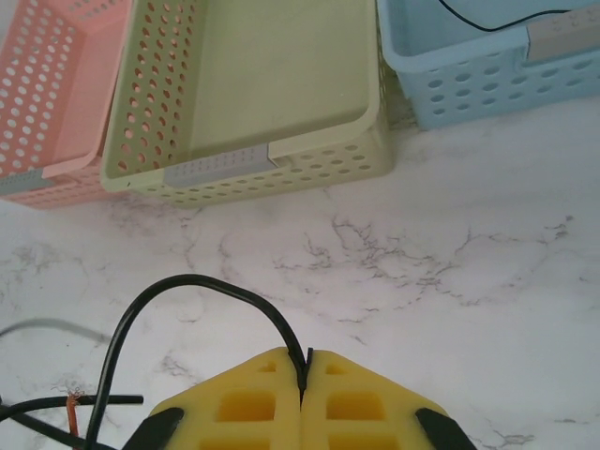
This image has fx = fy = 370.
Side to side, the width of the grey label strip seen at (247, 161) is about 1.6 cm.
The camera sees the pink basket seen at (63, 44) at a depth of 48.1 cm.
